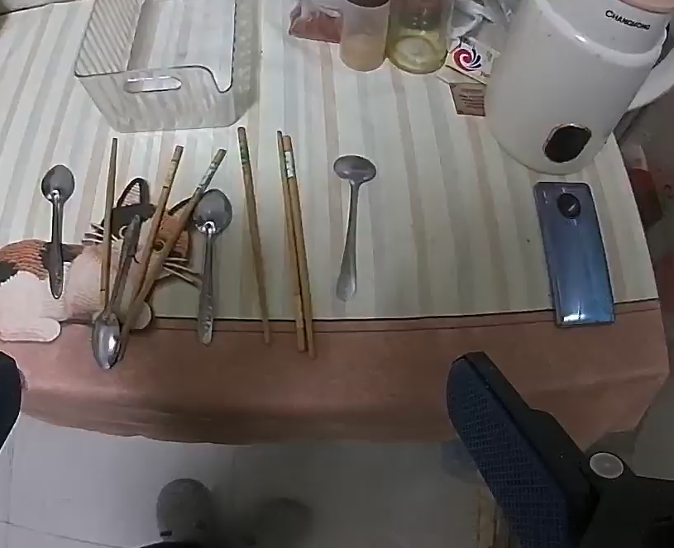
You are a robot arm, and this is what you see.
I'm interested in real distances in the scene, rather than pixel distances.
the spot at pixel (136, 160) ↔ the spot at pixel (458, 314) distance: 14.7 inches
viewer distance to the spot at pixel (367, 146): 21.1 inches
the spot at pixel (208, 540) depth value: 40.7 inches
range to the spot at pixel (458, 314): 18.8 inches
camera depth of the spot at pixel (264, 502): 44.0 inches
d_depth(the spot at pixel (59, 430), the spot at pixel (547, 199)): 24.3 inches
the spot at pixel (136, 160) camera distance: 20.3 inches
